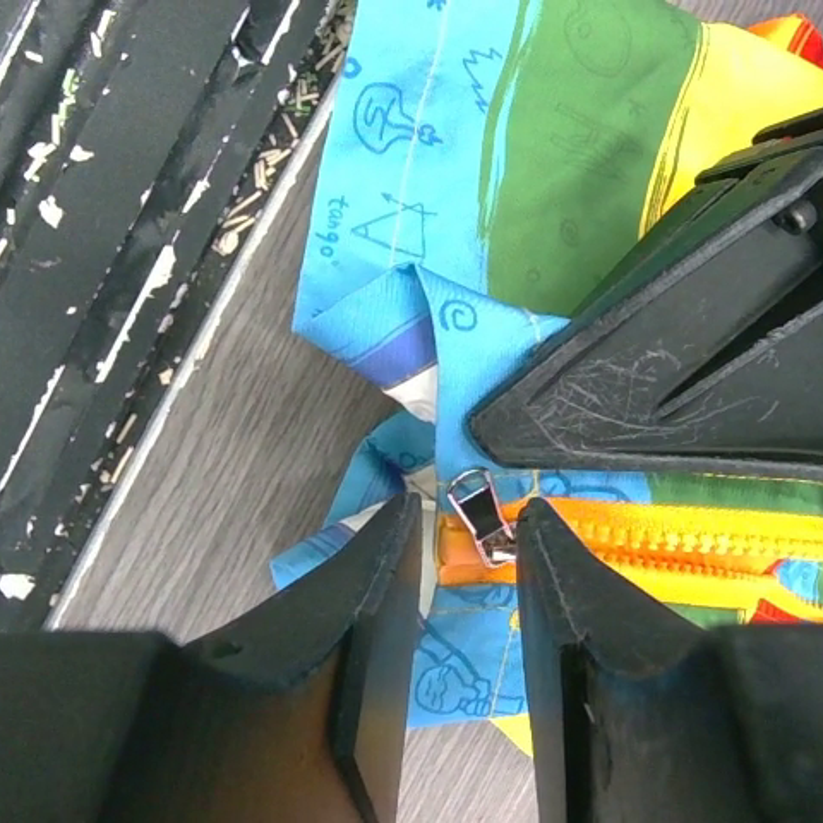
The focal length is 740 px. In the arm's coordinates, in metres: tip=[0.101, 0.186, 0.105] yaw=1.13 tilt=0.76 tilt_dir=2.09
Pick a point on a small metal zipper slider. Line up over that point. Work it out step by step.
Small metal zipper slider: pixel (470, 489)
Going straight down, the gripper lands at: (461, 508)
Offset right in the image: about 0.003 m
Offset up in the image: about 0.003 m
Image right, in the arm's axes = (cos(yaw), sin(yaw)) = (cos(1.13), sin(1.13)) = (0.427, 0.904)
Image up, in the arm's axes = (-sin(yaw), cos(yaw)) = (-0.904, 0.427)
Move = offset right * image right + offset up * image up = 0.003 * (0.427, 0.904) + 0.003 * (-0.904, 0.427) = (-0.001, 0.004) m
New position = tip + move = (0.101, 0.186) + (-0.001, 0.004) = (0.100, 0.190) m
Length of the move = sqrt((-0.001)^2 + 0.004^2) = 0.004 m
Already lined up (within 0.02 m)? 0.004 < 0.02, so yes
